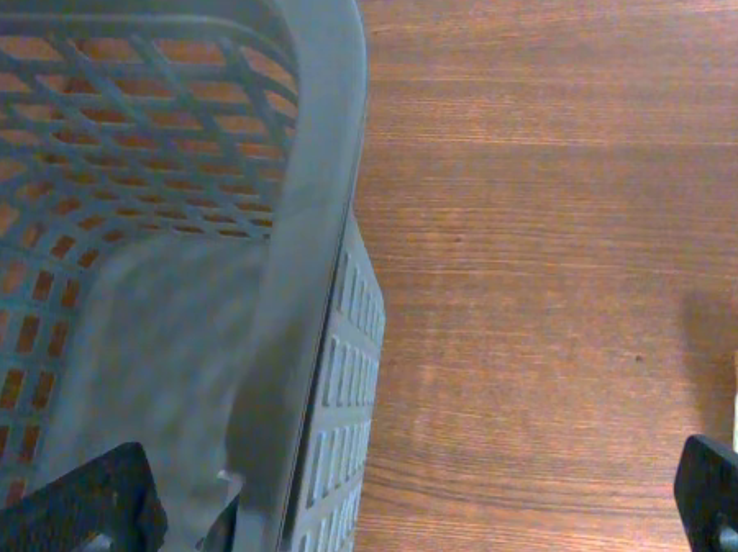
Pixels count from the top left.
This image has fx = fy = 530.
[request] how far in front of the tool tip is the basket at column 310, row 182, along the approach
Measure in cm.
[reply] 5.0cm
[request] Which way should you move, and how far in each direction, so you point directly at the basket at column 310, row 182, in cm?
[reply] 2.4cm left / 3.8cm up
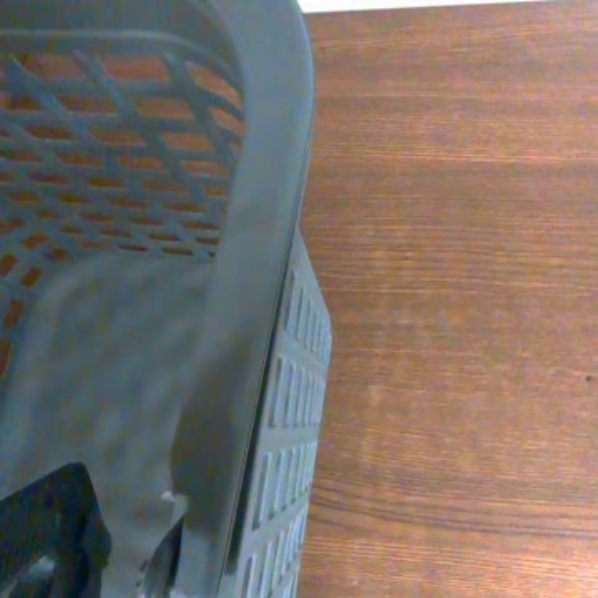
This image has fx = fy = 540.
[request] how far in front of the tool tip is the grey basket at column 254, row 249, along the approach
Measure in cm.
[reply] 4.3cm
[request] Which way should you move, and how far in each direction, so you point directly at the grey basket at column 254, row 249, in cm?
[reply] 2.4cm left / 2.9cm up
